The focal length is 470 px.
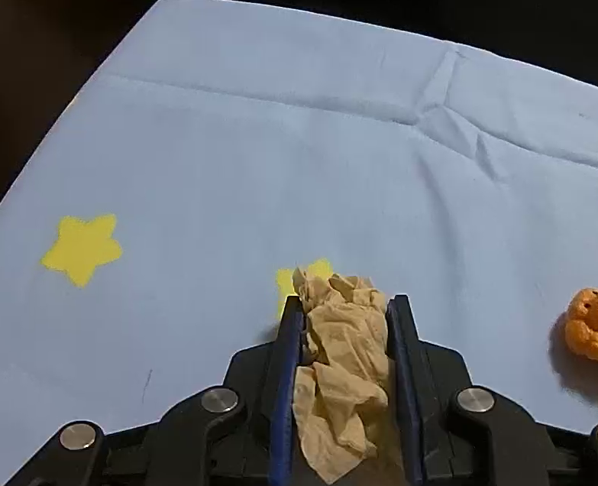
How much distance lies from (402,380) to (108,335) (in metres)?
0.09

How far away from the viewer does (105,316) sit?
0.14 m

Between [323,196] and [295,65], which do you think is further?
[295,65]

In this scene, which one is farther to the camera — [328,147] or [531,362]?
[328,147]

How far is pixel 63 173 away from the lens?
0.16 m

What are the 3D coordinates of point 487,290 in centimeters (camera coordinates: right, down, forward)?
(6.2, 1.7, 14.7)

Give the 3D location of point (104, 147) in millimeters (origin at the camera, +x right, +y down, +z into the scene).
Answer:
(-77, -36, 171)

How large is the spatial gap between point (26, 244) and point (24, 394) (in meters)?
0.05

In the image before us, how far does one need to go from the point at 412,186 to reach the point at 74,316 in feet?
0.41

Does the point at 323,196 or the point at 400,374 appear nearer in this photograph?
the point at 400,374

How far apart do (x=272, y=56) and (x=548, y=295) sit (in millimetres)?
156

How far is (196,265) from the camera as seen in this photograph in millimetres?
147

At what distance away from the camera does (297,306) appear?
113 millimetres

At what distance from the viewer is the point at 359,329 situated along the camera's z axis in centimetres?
10.4

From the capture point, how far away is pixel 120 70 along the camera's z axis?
196 millimetres

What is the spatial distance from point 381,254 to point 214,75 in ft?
0.36

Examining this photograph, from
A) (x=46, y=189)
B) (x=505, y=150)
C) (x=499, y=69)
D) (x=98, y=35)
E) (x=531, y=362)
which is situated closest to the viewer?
(x=531, y=362)

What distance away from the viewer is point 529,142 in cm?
18.4

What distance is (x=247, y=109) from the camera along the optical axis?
7.26 inches

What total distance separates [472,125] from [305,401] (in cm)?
14.6

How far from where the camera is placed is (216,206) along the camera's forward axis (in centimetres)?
15.9

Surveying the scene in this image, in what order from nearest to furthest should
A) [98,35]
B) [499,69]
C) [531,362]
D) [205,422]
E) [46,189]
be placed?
[205,422]
[531,362]
[46,189]
[499,69]
[98,35]

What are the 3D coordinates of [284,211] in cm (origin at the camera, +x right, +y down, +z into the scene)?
(-0.5, -1.1, 16.0)
